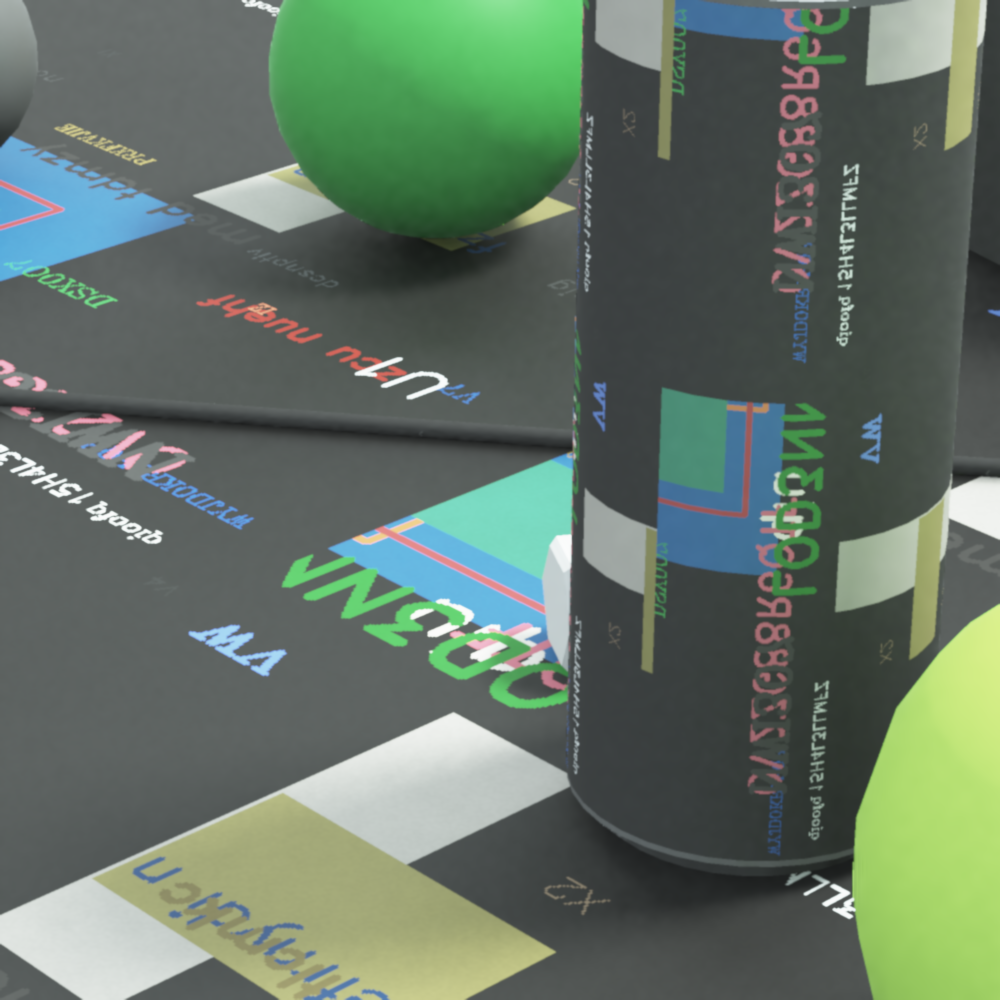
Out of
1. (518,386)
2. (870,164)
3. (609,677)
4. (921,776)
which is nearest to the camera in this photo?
(921,776)

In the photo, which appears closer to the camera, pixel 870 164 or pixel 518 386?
pixel 870 164

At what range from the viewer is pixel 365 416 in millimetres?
637

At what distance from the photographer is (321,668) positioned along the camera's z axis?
0.559m

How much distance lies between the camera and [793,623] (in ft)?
1.585

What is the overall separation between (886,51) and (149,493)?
0.205 m

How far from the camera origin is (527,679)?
0.557 meters

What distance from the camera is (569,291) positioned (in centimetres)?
69.9

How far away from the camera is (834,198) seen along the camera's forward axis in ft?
1.499

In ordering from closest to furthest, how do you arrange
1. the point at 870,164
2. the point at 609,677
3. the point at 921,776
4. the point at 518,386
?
the point at 921,776, the point at 870,164, the point at 609,677, the point at 518,386

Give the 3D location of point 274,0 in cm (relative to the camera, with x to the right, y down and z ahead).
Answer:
(-5.4, -12.0, 86.2)

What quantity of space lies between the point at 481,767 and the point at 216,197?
24.1 centimetres

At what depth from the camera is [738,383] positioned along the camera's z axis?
0.468m

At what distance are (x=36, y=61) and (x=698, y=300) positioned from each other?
311 mm

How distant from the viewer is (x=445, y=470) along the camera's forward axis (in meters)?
0.625

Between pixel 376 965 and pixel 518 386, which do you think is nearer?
pixel 376 965

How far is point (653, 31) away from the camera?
1.489 feet

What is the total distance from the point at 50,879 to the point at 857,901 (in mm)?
127

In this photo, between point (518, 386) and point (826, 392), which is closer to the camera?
point (826, 392)

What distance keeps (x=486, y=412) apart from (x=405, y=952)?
0.585 ft

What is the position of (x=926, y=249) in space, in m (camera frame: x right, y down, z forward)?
(0.056, -0.033, 0.467)

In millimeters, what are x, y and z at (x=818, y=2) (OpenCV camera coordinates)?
(40, -62, 445)

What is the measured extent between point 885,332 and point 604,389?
40 mm
